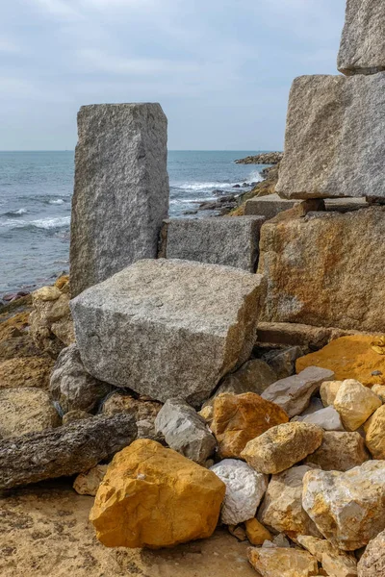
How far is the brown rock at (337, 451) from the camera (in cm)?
266.2
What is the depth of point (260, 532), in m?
2.432
